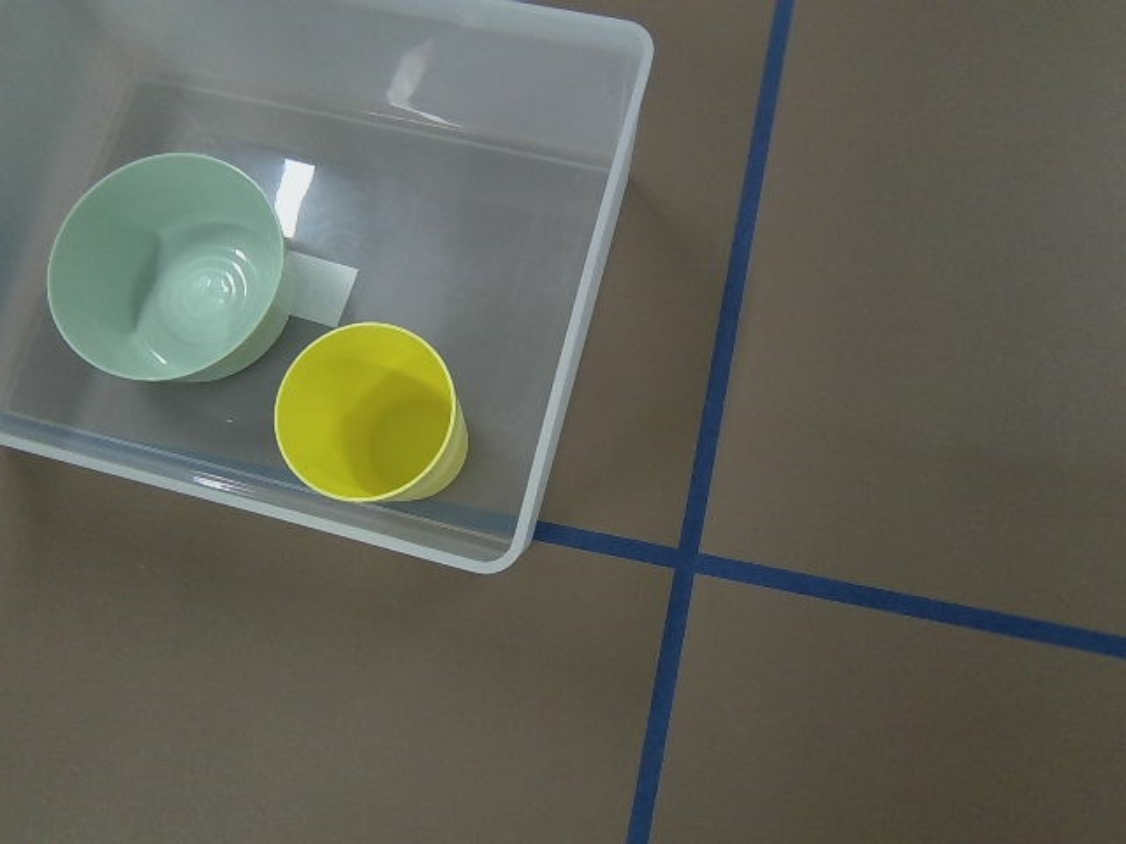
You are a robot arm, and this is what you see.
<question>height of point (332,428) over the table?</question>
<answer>36 mm</answer>
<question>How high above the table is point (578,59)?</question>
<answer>79 mm</answer>
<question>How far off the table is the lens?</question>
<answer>412 mm</answer>
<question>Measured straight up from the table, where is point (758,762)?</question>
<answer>0 mm</answer>
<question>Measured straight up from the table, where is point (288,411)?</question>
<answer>77 mm</answer>
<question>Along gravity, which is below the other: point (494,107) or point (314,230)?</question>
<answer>Point (314,230)</answer>
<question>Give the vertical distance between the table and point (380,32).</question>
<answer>69 mm</answer>
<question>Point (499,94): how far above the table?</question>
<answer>37 mm</answer>
